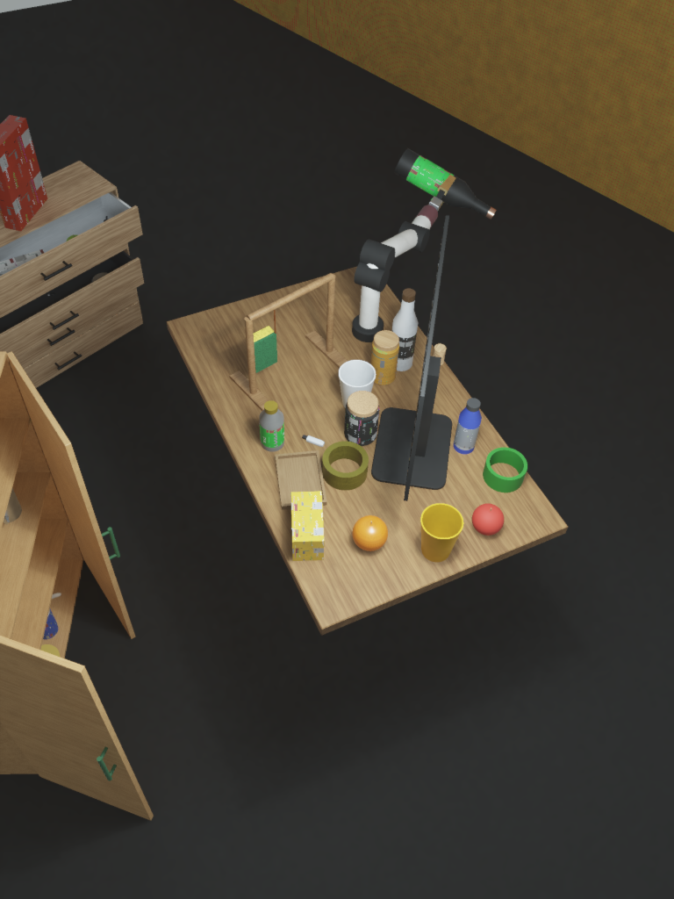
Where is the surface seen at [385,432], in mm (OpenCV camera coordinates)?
(114, -40, 2053)

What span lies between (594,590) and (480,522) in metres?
1.157

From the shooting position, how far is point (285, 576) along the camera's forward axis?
2.839 metres

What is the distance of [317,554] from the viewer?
5.988 feet

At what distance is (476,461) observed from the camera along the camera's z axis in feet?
6.629

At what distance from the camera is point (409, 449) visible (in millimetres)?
2022

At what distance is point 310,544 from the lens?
5.886ft

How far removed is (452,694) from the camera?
8.560 ft

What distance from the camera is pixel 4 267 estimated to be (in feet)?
9.491

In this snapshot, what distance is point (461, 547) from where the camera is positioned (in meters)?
1.875

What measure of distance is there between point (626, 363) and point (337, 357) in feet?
5.664

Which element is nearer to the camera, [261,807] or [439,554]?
[439,554]

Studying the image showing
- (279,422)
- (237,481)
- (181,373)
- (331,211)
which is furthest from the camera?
(331,211)

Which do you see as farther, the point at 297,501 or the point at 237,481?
the point at 237,481

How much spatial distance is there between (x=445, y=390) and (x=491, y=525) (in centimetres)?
43.4

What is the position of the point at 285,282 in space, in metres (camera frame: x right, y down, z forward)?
(-0.217, -0.708, 3.717)

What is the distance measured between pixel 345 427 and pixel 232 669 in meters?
0.996
